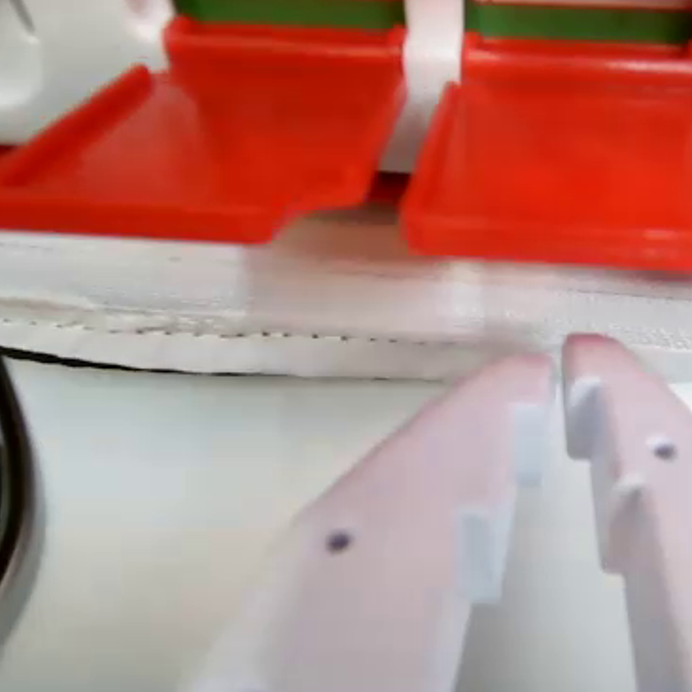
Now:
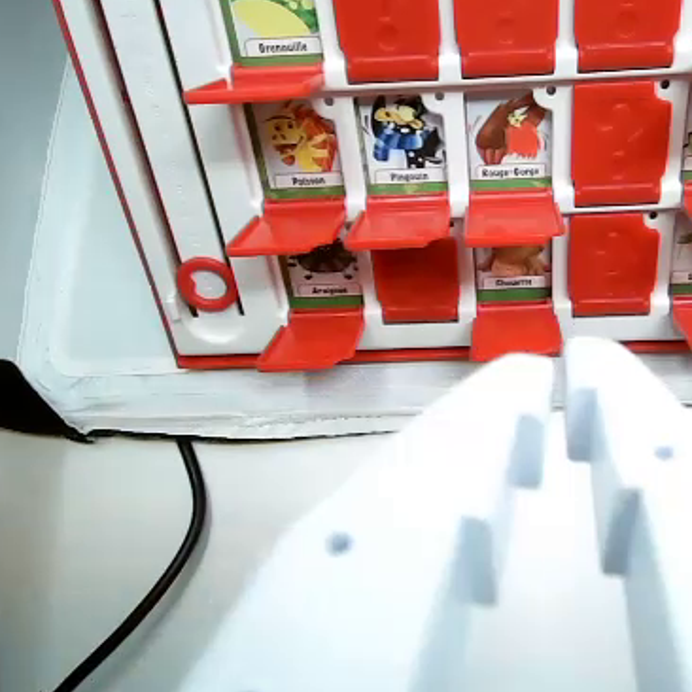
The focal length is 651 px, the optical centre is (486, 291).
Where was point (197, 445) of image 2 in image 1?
[5, 358]
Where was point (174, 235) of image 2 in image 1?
out of view
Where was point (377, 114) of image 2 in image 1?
out of view
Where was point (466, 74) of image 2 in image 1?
out of view
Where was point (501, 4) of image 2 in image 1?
out of view
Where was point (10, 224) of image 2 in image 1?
out of view
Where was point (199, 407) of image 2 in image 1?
out of view
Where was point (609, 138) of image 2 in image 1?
out of view
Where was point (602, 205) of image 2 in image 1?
out of view
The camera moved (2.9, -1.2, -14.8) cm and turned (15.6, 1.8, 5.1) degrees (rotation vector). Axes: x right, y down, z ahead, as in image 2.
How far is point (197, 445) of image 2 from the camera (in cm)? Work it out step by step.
Same point in image 1: (5, 358)
Lens distortion: small
With the camera's turn undone = (5, 358) rotated by (-15.6, -1.8, -5.1) degrees = (-51, 601)
Disparity in x = -51 - 197 = -248 px
Pixels from centre = -51 - 486 = -537 px
Depth = (focal length · move right - pixels from centre · move ahead) / disparity = (651 · 2.9 - (-537) · (-14.8)) / (-248) = (1887.9 - 7947.6) / (-248) = -6059.7 / (-248) = 24.4 cm
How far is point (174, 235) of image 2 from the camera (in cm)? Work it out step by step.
Same point in image 1: out of view, so can't triangulate
Estimated depth ≈ 21.0 cm
